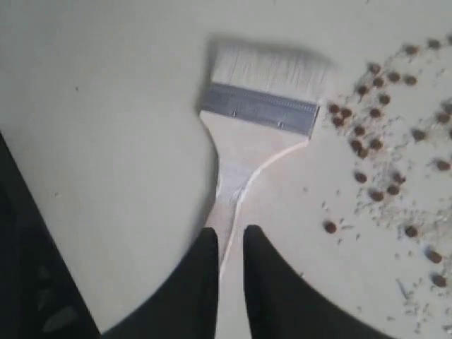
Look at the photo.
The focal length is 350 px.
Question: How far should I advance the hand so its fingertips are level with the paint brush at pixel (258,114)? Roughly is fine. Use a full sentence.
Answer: The remaining forward travel before the fingers are even with the paint brush at pixel (258,114) is 18 cm.

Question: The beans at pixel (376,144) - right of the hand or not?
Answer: yes

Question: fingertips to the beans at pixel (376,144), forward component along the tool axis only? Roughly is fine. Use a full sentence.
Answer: The gripper's remaining advance to be level with the beans at pixel (376,144) is 15 cm.

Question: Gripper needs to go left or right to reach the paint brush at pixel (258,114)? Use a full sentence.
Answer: For alignment with the paint brush at pixel (258,114), the direction of travel is right.

